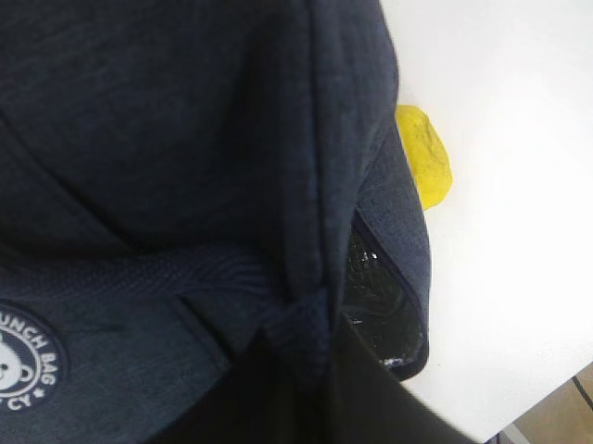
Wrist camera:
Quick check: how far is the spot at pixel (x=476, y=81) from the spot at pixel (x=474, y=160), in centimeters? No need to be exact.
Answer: ~6 centimeters
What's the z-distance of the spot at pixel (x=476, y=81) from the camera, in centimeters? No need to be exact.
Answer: Close to 32 centimeters.
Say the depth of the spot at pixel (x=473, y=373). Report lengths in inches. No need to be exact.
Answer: I'd say 13 inches.
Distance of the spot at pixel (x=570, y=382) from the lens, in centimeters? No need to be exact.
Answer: Roughly 37 centimeters from the viewpoint.
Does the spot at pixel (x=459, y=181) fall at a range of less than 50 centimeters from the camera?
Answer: yes
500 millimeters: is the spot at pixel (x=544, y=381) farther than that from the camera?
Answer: no
